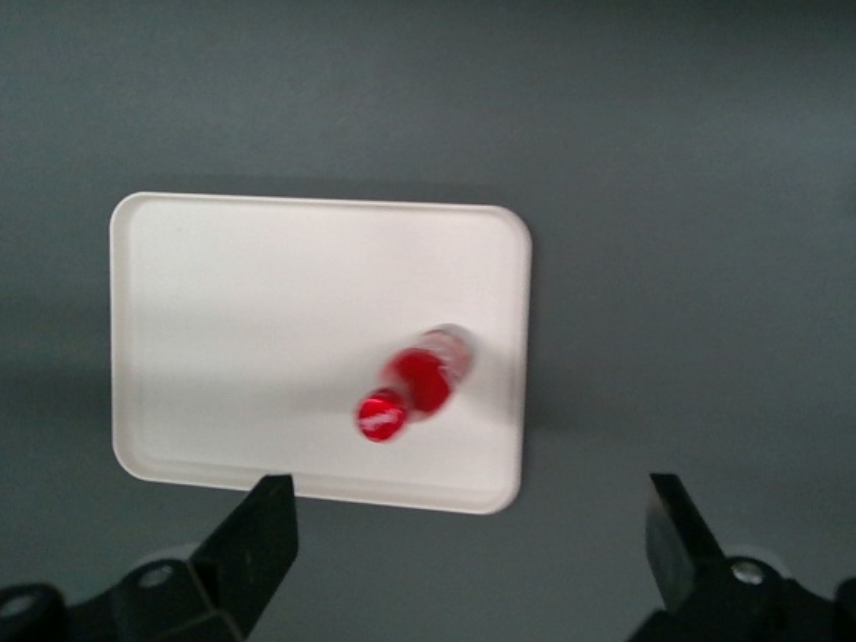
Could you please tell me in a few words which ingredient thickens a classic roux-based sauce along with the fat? Wheat flour
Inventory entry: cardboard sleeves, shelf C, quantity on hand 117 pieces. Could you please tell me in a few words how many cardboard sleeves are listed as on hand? 117 pieces
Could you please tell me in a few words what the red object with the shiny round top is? A bottle with a red cap
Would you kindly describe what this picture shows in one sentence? A small bottle with a red cap and red label is on a white rectangular tray on a dark grey surface, with two black gripper fingers at the bottom edge.
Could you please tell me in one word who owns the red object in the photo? Unknown
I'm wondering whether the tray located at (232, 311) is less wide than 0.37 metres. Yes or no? yes
